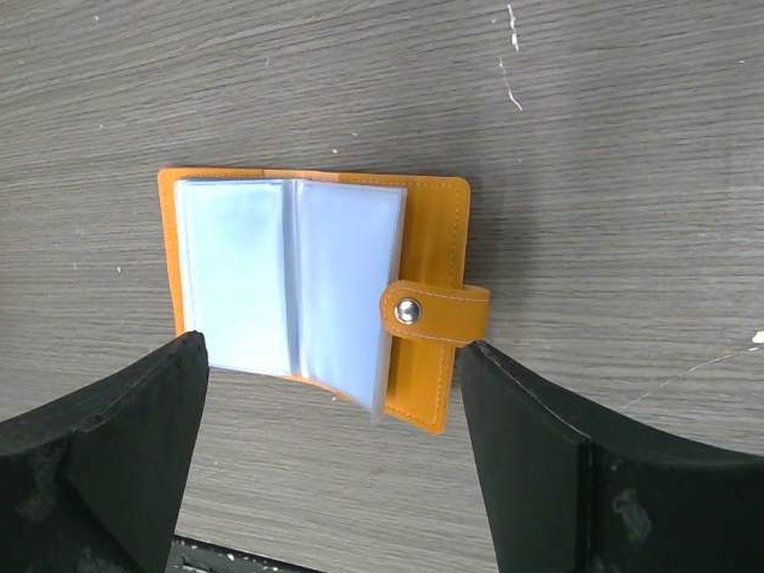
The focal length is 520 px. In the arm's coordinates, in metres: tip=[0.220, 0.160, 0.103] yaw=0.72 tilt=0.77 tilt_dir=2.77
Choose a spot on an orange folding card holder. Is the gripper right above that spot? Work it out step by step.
Orange folding card holder: at (451, 322)
Spot straight below the gripper: (389, 311)
Error right in the image ≈ 0.021 m
Error up in the image ≈ -0.003 m
Image right, in the arm's axes = (cos(yaw), sin(yaw)) = (cos(0.72), sin(0.72)) = (0.752, 0.659)
Image up, in the arm's axes = (-sin(yaw), cos(yaw)) = (-0.659, 0.752)
Move = error right × image right + error up × image up = 0.021 × (0.752, 0.659) + (-0.003) × (-0.659, 0.752) = (0.018, 0.012) m
New position = tip + move = (0.220, 0.160) + (0.018, 0.012) = (0.238, 0.172) m
Distance to move = √(0.018² + 0.012²) = 0.022 m
Lined up (within 0.02 m)? 0.022 ≥ 0.02, so no
